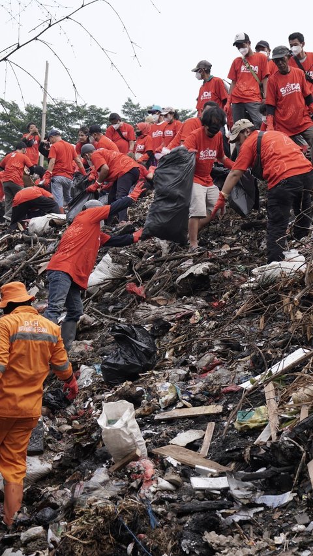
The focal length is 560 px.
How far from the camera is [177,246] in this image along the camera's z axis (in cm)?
770

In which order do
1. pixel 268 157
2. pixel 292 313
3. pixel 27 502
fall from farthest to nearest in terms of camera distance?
pixel 268 157 > pixel 292 313 > pixel 27 502

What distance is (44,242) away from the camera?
9.84 meters

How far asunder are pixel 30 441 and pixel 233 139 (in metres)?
3.74

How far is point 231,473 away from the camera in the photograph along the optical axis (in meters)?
3.25

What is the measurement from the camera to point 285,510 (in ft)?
9.70

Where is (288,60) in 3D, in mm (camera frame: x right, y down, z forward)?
(1636, -2690, 6980)

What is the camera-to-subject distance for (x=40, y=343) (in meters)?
3.96

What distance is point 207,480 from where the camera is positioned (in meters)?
3.29

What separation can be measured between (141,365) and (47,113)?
2462mm

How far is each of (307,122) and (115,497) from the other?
5.57 metres

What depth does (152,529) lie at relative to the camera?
3.04 meters

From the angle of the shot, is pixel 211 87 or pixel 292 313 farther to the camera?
pixel 211 87

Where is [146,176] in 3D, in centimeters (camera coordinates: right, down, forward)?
(-19, -185, 1032)

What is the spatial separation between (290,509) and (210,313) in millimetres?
3039

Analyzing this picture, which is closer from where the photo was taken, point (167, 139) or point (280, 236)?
point (280, 236)

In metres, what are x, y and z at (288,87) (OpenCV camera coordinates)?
(1.65, -2.39, 7.06)

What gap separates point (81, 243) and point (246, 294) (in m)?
1.82

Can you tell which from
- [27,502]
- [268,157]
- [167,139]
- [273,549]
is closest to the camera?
[273,549]

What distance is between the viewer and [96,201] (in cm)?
645

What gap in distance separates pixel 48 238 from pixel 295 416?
7.38 meters

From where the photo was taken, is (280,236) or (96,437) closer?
(96,437)

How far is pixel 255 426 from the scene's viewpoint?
3662mm
